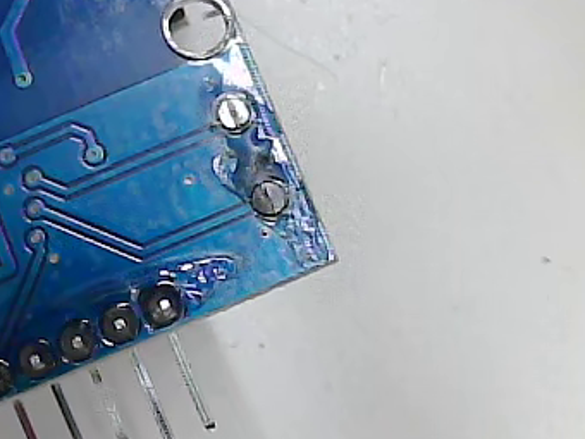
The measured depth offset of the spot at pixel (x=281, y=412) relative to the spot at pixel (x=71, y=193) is 3 inches.
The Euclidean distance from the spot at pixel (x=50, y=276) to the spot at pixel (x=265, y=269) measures 1 inch.
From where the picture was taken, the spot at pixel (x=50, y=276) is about 5 inches away.
